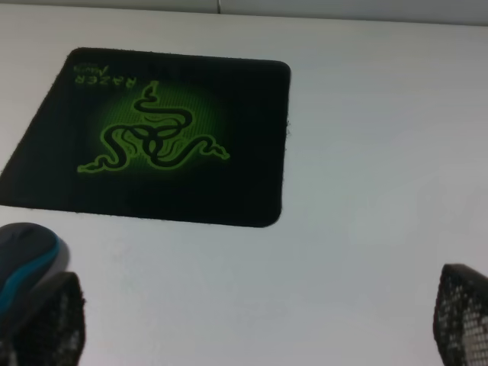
remaining stroke from the gripper tips to the mouse:
0.24m
the mouse side-to-side offset from the jaws:
0.17m to the left
